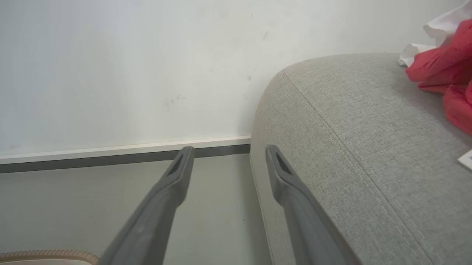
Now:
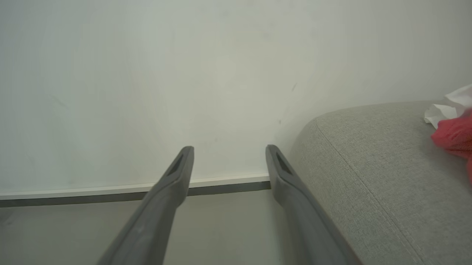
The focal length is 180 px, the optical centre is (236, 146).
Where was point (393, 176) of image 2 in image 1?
[360, 114]
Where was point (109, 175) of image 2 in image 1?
[56, 138]
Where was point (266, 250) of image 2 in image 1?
[232, 213]
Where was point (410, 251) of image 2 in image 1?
[373, 191]
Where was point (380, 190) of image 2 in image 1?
[344, 130]
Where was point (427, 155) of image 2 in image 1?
[399, 92]
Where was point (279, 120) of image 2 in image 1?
[248, 76]
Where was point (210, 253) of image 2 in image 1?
[173, 218]
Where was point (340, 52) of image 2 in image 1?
out of view
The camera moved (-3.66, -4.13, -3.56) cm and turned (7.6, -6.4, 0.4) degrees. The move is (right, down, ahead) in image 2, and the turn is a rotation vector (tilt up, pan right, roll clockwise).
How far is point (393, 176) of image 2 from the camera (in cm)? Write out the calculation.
In image 1: (360, 114)
Lens distortion: small
With the camera's turn undone = (360, 114) rotated by (-7.6, 6.4, -0.4) degrees = (390, 135)
Disparity in y = 135 - 176 = -41 px
Pixels from centre = 135 - 146 = -11 px
Depth = (focal length × move down - pixels from centre × move ahead) / disparity = (180 × (-4.13) - (-11) × (-3.56)) / (-41) = (-743.4 - 39.16) / (-41) = -782.56 / (-41) = 19.1 cm
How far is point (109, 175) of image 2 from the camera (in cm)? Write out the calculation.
In image 1: (56, 138)
Lens distortion: too large to triangulate
Estimated depth ≈ 54.8 cm
